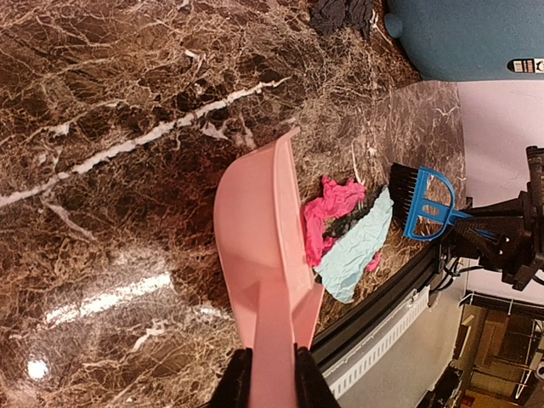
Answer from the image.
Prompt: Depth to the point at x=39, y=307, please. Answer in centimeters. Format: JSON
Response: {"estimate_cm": 12.4}

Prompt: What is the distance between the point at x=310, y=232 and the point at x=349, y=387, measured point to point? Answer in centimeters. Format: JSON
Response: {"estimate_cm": 24.4}

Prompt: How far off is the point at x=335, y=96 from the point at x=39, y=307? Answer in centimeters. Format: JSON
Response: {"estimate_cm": 28.7}

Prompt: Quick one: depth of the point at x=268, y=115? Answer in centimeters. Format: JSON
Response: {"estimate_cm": 21.3}

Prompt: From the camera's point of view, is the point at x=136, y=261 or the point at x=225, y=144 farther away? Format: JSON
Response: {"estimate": "point at x=225, y=144"}

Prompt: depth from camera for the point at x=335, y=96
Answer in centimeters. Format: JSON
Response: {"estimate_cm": 26.0}

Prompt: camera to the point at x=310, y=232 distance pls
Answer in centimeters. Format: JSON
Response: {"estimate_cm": 23.6}

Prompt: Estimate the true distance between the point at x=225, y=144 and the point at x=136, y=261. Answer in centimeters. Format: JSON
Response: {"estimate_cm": 9.6}

